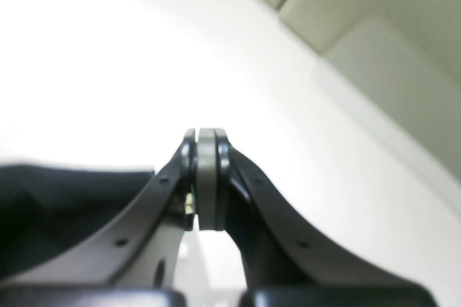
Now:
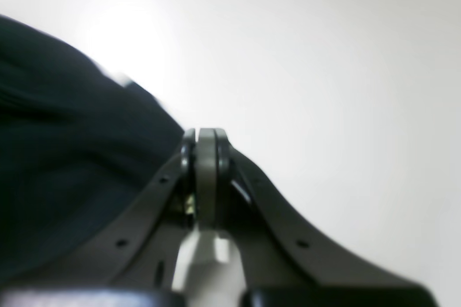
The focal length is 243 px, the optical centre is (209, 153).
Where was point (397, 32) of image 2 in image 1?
[309, 144]
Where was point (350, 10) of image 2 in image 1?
[284, 123]
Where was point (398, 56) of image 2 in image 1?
[308, 162]
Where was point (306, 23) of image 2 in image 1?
[257, 128]
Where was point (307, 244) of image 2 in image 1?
on the gripper
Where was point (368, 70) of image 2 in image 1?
[290, 169]
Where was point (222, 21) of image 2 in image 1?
[200, 116]
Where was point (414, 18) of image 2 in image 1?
[320, 136]
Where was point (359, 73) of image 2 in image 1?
[285, 171]
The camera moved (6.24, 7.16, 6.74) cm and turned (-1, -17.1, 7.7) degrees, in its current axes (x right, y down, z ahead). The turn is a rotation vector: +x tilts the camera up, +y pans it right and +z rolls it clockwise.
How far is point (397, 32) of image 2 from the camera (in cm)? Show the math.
Match in image 1: (309, 144)
Lens distortion: small
With the camera's turn undone = (309, 144) rotated by (1, 17.1, -7.7) degrees = (406, 116)
Disparity in y = 116 - 32 = 84 px
Pixels from centre = 116 - 153 = -37 px
Depth = (focal length × move down - pixels from centre × move ahead) / disparity = (243 × 7.16 - (-37) × 6.74) / 84 = (1739.88 - (-249.38)) / 84 = 1989.26 / 84 = 23.7 cm
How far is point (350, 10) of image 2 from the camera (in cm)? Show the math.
Match in image 1: (284, 123)
Lens distortion: small
With the camera's turn undone = (284, 123) rotated by (1, 17.1, -7.7) degrees = (368, 97)
Disparity in y = 97 - 10 = 87 px
Pixels from centre = 97 - 153 = -56 px
Depth = (focal length × move down - pixels from centre × move ahead) / disparity = (243 × 7.16 - (-56) × 6.74) / 87 = (1739.88 - (-377.44)) / 87 = 2117.32 / 87 = 24.3 cm
